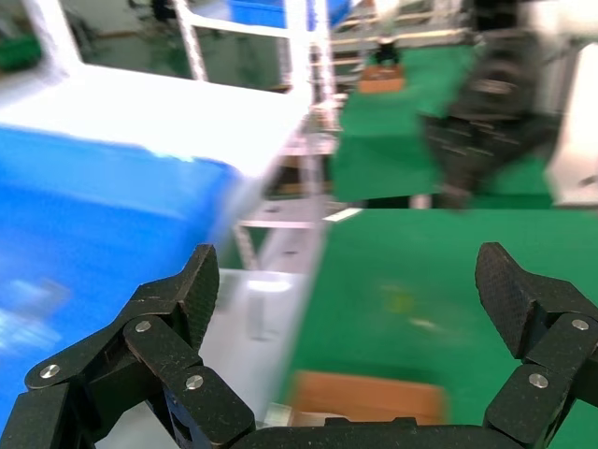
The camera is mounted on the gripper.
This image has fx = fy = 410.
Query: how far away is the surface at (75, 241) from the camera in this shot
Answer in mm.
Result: 450 mm
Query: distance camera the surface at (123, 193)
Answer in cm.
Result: 47.9 cm
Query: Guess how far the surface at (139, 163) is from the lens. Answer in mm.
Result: 452 mm
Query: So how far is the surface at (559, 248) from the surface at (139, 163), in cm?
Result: 72.2 cm
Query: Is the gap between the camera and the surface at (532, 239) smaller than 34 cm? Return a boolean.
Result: False
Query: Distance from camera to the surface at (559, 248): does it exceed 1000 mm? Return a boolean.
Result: False
